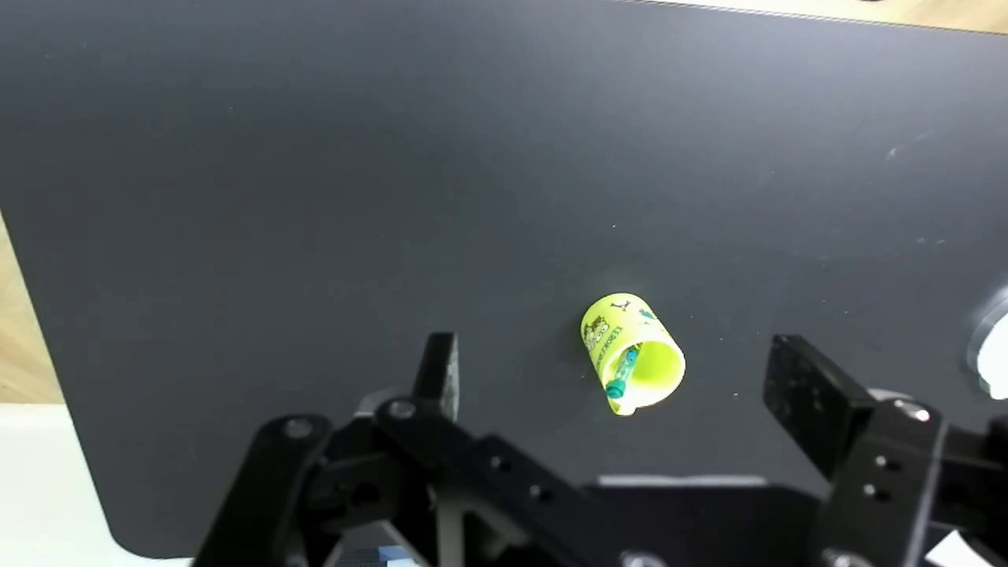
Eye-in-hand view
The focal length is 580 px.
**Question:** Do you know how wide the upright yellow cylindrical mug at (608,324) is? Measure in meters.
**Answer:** 0.082m

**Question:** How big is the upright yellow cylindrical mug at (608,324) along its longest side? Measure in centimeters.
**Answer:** 12.5cm

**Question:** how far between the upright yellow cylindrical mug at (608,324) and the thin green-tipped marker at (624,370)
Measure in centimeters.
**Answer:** 5.0cm

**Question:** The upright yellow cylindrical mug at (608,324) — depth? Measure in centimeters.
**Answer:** 60.3cm

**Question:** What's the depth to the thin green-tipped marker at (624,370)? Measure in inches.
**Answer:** 23.1in

